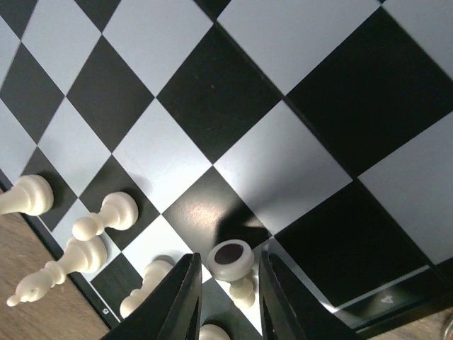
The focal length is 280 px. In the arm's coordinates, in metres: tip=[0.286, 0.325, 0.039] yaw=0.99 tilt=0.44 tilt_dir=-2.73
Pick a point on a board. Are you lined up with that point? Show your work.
Board: pixel (285, 127)
Where the gripper would land: (229, 269)
Error right in the image: about 0.017 m
Error up in the image: about 0.049 m
Image right, in the arm's axes = (cos(yaw), sin(yaw)) = (cos(0.99), sin(0.99)) = (0.549, 0.836)
Image up, in the arm's axes = (-sin(yaw), cos(yaw)) = (-0.836, 0.549)
Move = error right * image right + error up * image up = 0.017 * (0.549, 0.836) + 0.049 * (-0.836, 0.549) = (-0.032, 0.041) m
Goal = tip + move = (0.286, 0.325) + (-0.032, 0.041) = (0.254, 0.366) m
Length of the move = sqrt((-0.032)^2 + 0.041^2) = 0.052 m
Lined up (within 0.02 m)? 0.052 >= 0.02, so no
